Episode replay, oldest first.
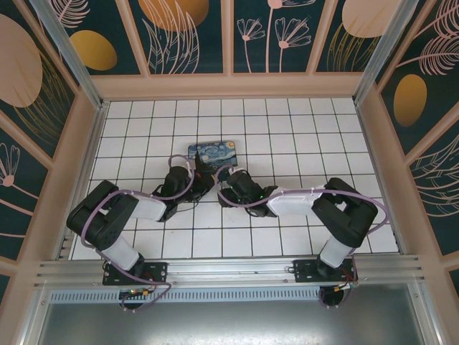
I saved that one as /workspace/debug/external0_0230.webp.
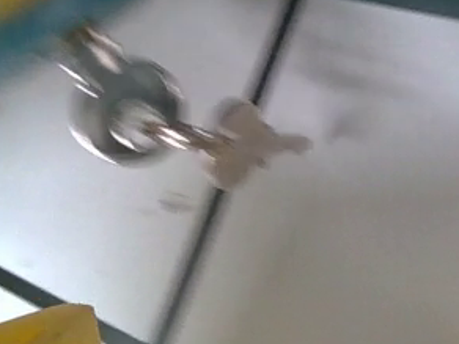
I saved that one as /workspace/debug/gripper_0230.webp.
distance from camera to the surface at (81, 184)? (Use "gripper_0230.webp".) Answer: 13.9 centimetres
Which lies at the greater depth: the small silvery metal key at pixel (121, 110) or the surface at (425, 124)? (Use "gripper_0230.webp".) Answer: the surface at (425, 124)
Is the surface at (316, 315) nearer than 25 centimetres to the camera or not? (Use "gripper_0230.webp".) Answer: yes
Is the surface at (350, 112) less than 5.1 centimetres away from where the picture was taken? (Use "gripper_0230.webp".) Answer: no
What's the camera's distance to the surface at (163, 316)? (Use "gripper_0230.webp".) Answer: 12.9 centimetres
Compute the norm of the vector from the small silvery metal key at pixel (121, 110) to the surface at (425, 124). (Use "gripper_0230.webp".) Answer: 6.1 centimetres
